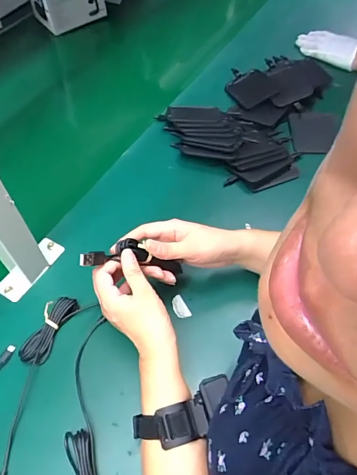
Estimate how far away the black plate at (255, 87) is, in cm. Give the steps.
Opposite edges: (234, 101), (269, 76)
True span ≈ 8.6 cm
Span in pixels = sqrt((269 - 234)^2 + (101 - 76)^2) = 43 px
Focal length ≈ 370 px
Distance = focal length * true span / span in pixels = 370 * 8.6 / 43 = 74.0 cm
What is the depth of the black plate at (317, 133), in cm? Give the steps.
Opposite edges: (289, 124), (339, 124)
True span ≈ 9.2 cm
Span in pixels = 339 - 289 = 50 px
Distance = focal length * true span / span in pixels = 370 * 9.2 / 50 = 68.1 cm
